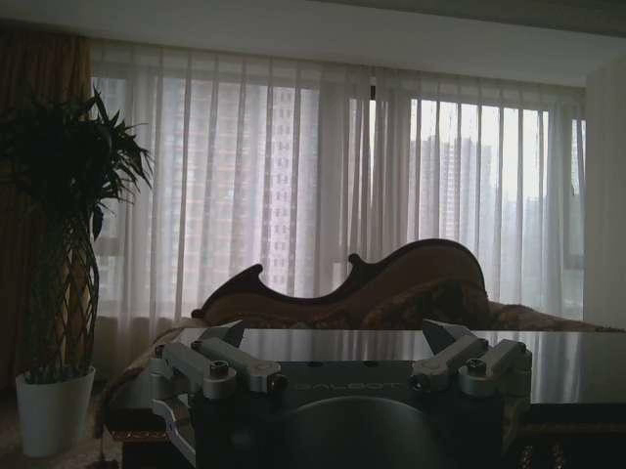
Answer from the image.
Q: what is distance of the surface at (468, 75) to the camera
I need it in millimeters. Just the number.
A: 2785
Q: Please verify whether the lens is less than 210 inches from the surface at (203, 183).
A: yes
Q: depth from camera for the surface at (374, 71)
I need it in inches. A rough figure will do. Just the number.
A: 114
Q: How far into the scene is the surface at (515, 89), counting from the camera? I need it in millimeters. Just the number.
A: 3052
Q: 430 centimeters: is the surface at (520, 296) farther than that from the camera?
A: no
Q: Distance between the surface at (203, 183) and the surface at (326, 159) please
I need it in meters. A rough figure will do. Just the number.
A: 0.89
